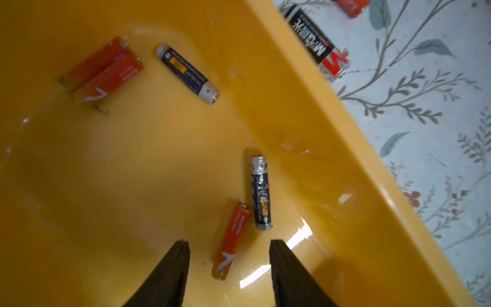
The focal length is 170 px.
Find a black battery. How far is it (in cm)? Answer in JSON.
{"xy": [258, 160], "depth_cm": 9.6}
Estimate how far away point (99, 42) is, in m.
0.098
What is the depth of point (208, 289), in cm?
10.5
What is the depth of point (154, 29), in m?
0.100
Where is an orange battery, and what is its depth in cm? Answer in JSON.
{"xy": [241, 214], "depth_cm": 9.9}
